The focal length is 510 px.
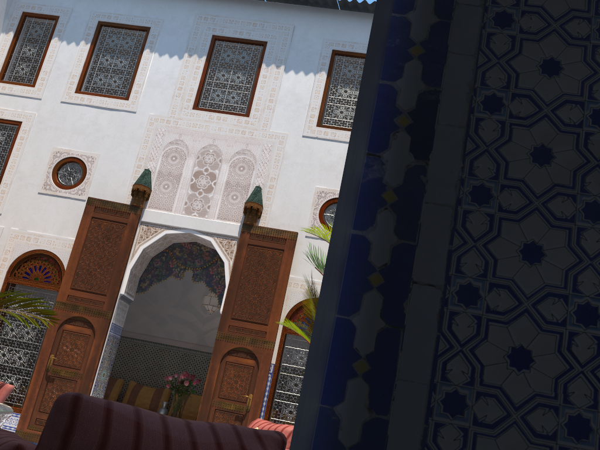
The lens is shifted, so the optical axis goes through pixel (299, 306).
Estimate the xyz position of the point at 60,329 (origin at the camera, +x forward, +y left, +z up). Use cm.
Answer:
(504, 236, -23)

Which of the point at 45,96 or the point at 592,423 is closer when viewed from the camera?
the point at 592,423

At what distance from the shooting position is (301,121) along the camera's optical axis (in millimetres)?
5517

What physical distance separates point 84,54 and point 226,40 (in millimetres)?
1650

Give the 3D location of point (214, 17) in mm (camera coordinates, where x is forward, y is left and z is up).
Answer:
(5895, 986, 3317)

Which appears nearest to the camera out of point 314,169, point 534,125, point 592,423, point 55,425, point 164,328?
point 592,423

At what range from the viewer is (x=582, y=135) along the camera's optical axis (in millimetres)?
288

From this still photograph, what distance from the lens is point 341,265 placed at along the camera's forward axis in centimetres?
23

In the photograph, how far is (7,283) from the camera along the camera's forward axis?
5300 mm

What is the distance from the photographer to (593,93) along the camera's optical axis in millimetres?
293

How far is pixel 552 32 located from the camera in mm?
304

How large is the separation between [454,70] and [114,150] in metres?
5.89

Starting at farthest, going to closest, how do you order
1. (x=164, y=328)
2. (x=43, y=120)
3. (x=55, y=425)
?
(x=164, y=328) → (x=43, y=120) → (x=55, y=425)

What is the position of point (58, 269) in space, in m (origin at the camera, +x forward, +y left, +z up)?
(5.32, 2.50, 0.38)

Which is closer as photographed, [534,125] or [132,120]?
[534,125]

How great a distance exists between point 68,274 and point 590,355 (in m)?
5.49

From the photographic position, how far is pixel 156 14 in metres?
5.96

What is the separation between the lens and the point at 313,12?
19.2 ft

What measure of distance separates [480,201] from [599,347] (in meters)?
0.10

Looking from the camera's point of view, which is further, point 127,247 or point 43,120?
point 43,120

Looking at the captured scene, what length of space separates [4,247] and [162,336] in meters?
2.56

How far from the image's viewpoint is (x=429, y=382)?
26 centimetres

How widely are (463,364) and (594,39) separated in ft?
0.69
